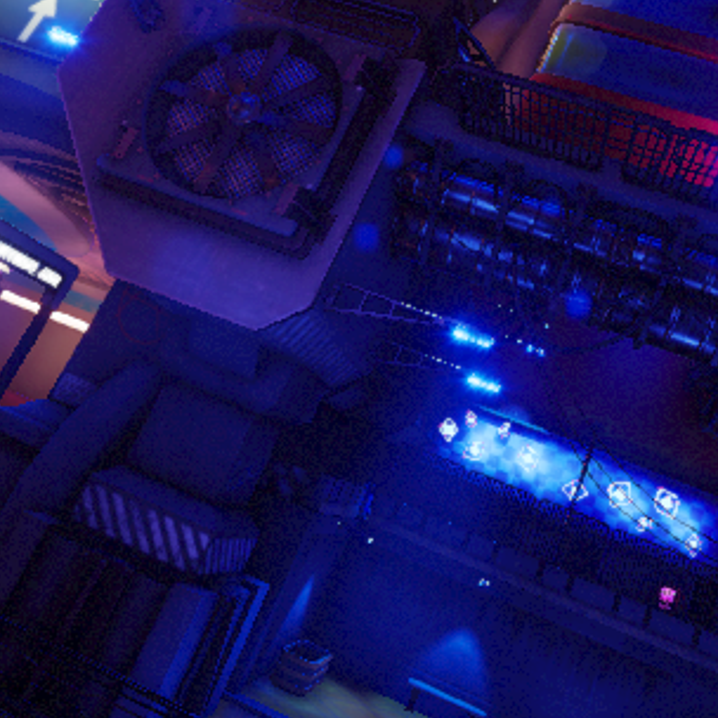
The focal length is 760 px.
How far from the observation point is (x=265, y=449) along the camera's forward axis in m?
18.1

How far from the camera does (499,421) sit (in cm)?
3251

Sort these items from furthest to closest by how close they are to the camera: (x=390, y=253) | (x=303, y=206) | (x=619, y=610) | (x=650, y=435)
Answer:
(x=650, y=435)
(x=619, y=610)
(x=390, y=253)
(x=303, y=206)

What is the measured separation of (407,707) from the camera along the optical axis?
80.8 feet

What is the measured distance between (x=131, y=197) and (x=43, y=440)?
276 inches

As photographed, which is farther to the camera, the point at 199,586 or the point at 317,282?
the point at 199,586

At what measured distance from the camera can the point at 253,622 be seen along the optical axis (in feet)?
66.4

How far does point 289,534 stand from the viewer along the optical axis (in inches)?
805

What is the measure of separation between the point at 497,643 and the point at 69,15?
2274 cm

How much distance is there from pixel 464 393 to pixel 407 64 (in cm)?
2093

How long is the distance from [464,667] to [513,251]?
1474 cm

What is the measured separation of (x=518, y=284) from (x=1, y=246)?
9.96 metres

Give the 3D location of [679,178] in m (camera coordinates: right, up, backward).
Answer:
(6.20, 3.47, -13.51)

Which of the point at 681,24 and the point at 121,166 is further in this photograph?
the point at 681,24

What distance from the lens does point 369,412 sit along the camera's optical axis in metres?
27.0

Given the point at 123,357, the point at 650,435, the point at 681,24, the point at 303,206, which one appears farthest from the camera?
the point at 681,24

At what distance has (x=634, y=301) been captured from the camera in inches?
598

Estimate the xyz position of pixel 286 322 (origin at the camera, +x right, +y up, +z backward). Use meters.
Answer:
(-1.23, 0.78, -14.31)

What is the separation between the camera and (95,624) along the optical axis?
615 inches

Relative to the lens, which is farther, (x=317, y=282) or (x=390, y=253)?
(x=390, y=253)

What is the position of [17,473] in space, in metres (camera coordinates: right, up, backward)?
(-7.53, -2.32, -19.35)

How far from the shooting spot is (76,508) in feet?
55.1

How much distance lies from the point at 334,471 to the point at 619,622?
1023cm
